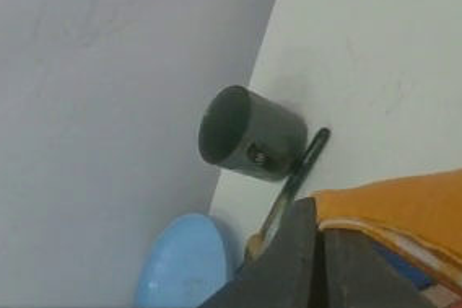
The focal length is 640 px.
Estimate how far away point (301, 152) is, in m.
0.696
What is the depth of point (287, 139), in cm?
67.9
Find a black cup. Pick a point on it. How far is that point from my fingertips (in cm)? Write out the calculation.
Where the fingertips would meet: pixel (316, 208), depth ≈ 14.9 cm
Black cup: pixel (249, 136), depth ≈ 64.1 cm
Ahead = object depth - fingertip depth = 64.1 - 14.9 = 49.2 cm
Right of the fingertips ≈ -7.2 cm
Down from the fingertips ≈ -1.4 cm
Distance = √(ahead² + right² + down²) = √(49.2² + (-7.2)² + (-1.4)²) = 49.7 cm
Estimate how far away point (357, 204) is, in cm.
14.1
